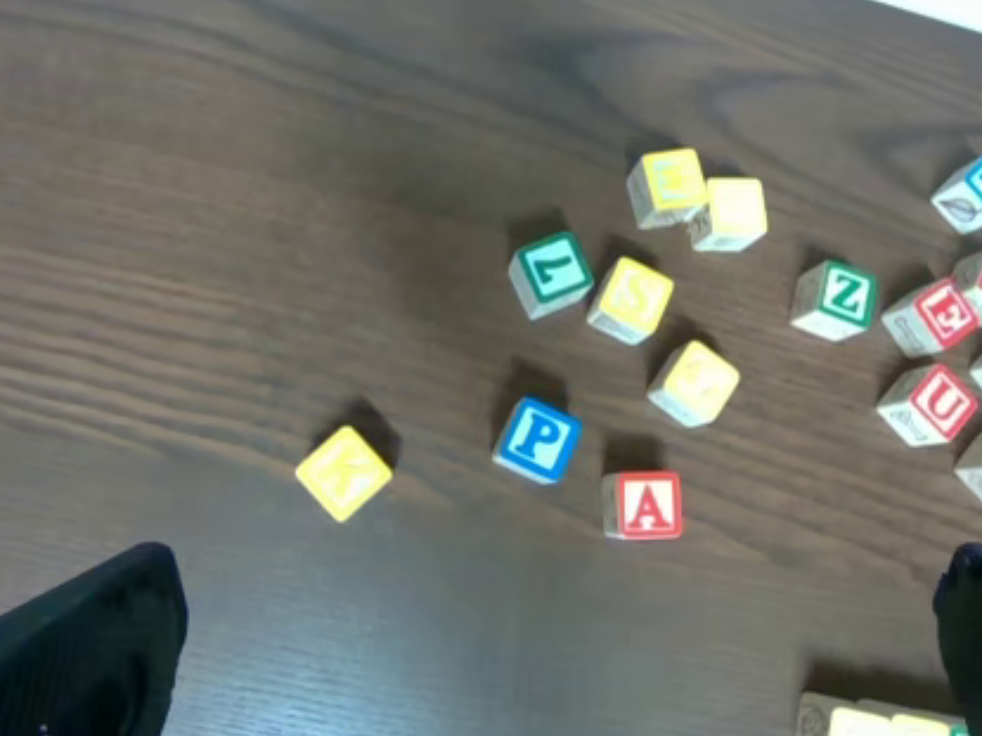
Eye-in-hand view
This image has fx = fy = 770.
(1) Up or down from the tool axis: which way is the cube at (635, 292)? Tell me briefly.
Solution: It's down in the gripper's frame.
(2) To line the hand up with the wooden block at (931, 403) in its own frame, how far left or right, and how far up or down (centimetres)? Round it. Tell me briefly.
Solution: The gripper should go 19 centimetres right and 14 centimetres down.
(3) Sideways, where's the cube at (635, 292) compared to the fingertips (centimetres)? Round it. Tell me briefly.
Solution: 4 centimetres right, roughly.
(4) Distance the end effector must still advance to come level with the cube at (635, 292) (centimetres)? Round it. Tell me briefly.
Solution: About 27 centimetres, forward only.
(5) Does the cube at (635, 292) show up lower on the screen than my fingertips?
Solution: No.
